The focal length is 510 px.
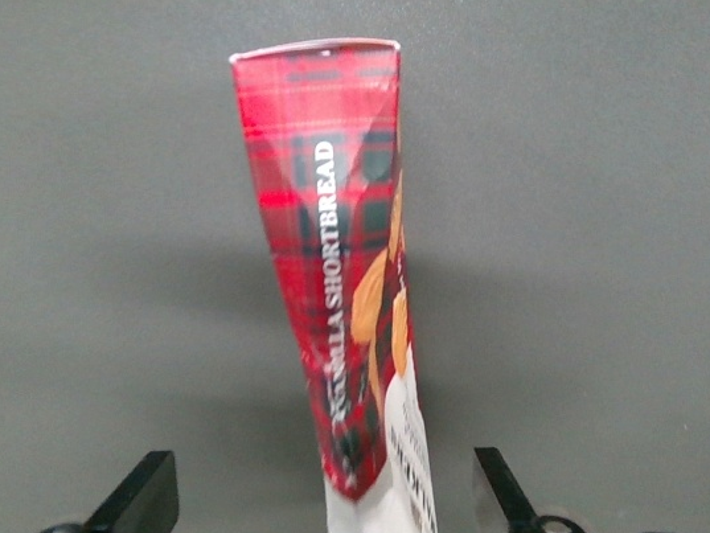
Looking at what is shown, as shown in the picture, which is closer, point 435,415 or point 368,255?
point 368,255

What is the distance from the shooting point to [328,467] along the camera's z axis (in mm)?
161

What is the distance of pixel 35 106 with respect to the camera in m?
0.232

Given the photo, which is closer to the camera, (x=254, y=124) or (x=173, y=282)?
(x=254, y=124)

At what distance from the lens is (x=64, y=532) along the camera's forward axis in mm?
103

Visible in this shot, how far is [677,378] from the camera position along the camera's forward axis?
269 mm

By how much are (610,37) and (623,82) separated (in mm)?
20

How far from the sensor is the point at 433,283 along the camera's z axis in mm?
254

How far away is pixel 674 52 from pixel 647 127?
0.032 m

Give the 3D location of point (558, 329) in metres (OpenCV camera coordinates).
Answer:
(0.105, 0.033, 0.261)

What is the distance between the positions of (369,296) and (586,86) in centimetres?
15.9

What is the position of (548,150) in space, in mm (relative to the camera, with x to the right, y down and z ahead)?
(89, -53, 238)

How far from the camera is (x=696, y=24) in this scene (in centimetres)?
22.5

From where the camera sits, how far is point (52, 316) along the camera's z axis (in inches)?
10.14

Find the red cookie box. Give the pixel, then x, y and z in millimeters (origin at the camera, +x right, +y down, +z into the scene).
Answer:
(344, 296), at (-3, 8, 140)

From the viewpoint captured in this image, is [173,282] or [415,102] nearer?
[415,102]

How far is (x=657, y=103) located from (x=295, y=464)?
255mm

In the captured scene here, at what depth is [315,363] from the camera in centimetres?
14.8
